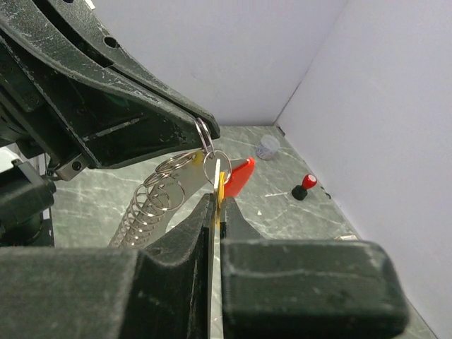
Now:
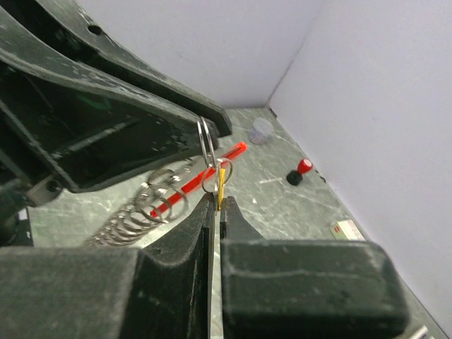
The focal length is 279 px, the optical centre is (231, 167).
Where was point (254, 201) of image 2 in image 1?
[259, 213]
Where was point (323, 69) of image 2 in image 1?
[329, 90]
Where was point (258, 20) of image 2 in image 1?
[267, 45]
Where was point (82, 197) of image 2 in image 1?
[99, 201]
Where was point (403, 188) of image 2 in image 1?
[406, 205]
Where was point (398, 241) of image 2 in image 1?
[402, 258]
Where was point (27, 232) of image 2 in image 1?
[49, 230]
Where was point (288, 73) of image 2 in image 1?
[296, 94]
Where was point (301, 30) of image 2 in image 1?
[308, 54]
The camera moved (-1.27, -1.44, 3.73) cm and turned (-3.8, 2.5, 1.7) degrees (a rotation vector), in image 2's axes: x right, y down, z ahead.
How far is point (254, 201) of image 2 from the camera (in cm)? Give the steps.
In image 1: (259, 213)
Lens distortion: small
Corrected for the turn = (259, 213) rotated by (3.8, -2.5, -1.7) degrees = (248, 193)
Disparity in y = 193 - 201 = -8 px, too small to triangulate
Depth by eye ≈ 65.7 cm
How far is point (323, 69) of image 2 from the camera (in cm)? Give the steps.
In image 1: (329, 90)
Lens distortion: small
Corrected for the turn = (329, 90) rotated by (3.8, -2.5, -1.7) degrees = (315, 68)
Disparity in x = 315 - 323 = -8 px, too small to triangulate
Depth by eye ≈ 78.5 cm
